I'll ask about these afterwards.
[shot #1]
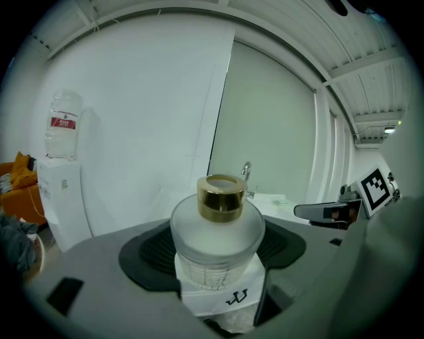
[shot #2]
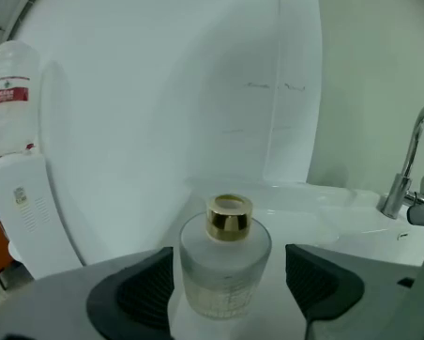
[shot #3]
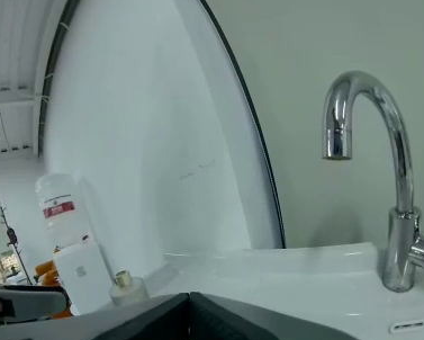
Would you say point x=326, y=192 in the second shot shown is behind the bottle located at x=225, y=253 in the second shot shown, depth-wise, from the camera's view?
Yep
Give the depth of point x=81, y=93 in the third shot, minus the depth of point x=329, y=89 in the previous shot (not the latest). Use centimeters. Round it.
50
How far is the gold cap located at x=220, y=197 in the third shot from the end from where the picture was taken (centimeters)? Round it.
6
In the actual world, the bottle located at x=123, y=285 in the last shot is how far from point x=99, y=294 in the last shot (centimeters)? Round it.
95
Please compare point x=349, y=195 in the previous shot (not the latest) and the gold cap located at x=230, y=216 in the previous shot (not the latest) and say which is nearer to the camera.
gold cap located at x=230, y=216 in the previous shot (not the latest)
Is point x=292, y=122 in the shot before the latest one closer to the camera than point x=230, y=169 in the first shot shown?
Yep
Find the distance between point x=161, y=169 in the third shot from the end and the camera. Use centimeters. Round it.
58
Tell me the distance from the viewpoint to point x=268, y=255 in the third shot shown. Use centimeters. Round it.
29
